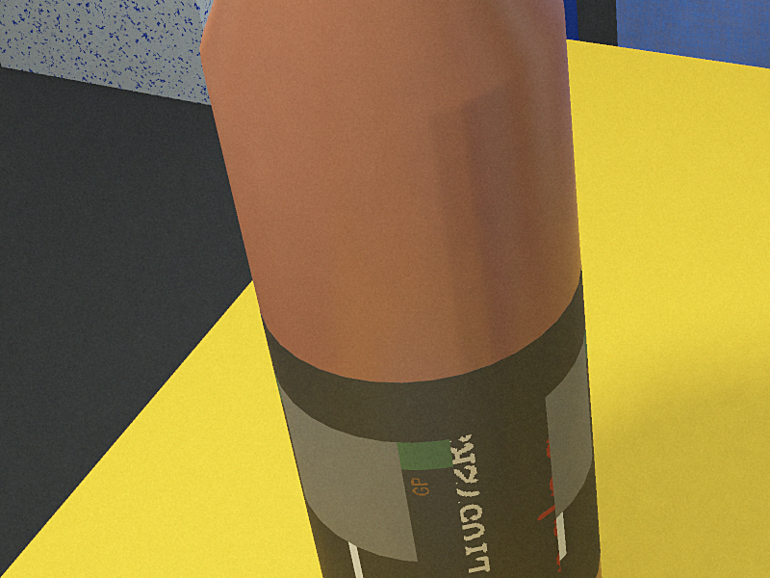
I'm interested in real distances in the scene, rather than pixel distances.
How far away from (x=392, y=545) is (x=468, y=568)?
2.2 cm

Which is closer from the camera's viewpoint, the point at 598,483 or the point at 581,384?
the point at 581,384

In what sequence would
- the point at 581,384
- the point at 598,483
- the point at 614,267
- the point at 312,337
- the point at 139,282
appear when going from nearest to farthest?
1. the point at 312,337
2. the point at 581,384
3. the point at 598,483
4. the point at 614,267
5. the point at 139,282

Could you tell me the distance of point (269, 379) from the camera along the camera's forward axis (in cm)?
63.4

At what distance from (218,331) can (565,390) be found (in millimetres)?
269

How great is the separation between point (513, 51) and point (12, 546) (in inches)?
56.59

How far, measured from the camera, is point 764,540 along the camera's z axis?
0.54 metres

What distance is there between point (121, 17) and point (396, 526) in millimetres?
1955

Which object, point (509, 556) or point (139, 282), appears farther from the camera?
point (139, 282)

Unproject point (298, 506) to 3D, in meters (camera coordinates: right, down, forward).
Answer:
(-0.032, 0.080, 0.577)

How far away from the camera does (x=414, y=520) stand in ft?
1.39

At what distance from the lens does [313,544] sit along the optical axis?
0.56m

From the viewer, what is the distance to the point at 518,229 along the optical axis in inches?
14.73

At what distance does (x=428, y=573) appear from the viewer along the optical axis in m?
0.44

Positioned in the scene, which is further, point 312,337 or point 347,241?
point 312,337

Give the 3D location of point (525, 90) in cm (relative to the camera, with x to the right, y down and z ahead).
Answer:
(3.2, -4.5, 35.4)

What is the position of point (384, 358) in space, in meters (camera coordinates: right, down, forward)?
(0.000, 0.017, 0.388)

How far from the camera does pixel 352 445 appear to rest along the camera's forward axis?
413mm

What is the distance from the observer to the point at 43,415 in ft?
6.03

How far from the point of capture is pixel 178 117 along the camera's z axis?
90.90 inches

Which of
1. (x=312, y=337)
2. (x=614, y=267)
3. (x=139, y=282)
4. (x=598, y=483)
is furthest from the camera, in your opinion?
(x=139, y=282)

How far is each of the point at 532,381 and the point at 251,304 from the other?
28.4 cm
